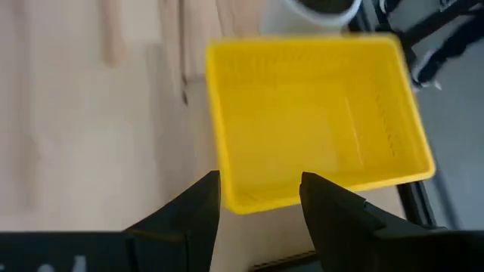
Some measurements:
**Question:** Given the gripper's current pointing direction, how far ahead of the fingertips is the bright yellow baskets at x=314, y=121 in cm? No need to be exact. Use a full sentence.
**Answer:** Along the tool axis, the bright yellow baskets sit beyond the tool tip by 13cm.

**Question:** Which way, and how far, should the hand shift sideways to be centered on the bright yellow baskets in cm? No need to be exact. Use a full sentence.
**Answer:** The lateral move that lines the hand up with the bright yellow baskets is 6cm right.

